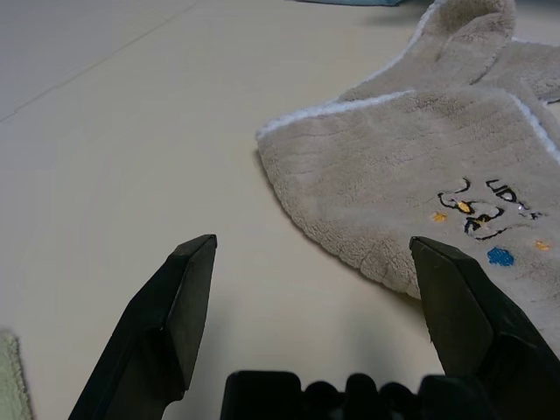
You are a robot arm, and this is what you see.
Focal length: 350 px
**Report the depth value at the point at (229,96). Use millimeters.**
Depth: 333 millimetres.

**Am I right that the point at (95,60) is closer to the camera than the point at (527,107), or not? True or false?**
false

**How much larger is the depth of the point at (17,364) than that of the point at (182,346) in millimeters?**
Roughly 93 millimetres farther from the camera.

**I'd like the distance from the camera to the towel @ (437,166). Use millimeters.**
That's 239 millimetres.

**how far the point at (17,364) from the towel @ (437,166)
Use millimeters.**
roughly 277 millimetres

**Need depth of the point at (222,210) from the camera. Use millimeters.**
I'd estimate 238 millimetres.

